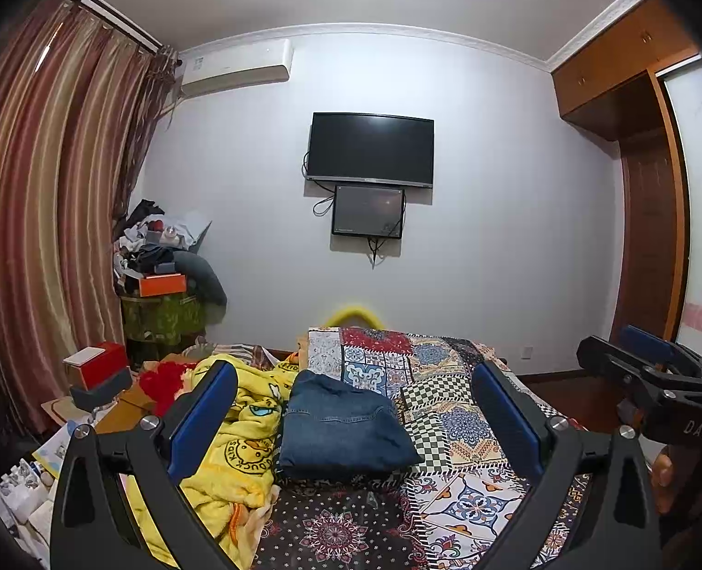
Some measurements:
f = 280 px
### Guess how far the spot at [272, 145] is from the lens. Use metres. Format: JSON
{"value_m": 1.55}

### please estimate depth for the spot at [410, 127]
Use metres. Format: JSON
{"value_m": 1.43}

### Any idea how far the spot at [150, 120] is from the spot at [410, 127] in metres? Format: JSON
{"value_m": 1.83}

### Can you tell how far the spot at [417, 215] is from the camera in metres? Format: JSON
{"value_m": 1.59}

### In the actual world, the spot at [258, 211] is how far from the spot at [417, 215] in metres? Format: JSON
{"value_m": 0.96}

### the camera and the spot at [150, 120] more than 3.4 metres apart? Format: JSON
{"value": false}

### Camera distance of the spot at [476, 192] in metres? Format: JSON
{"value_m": 1.54}

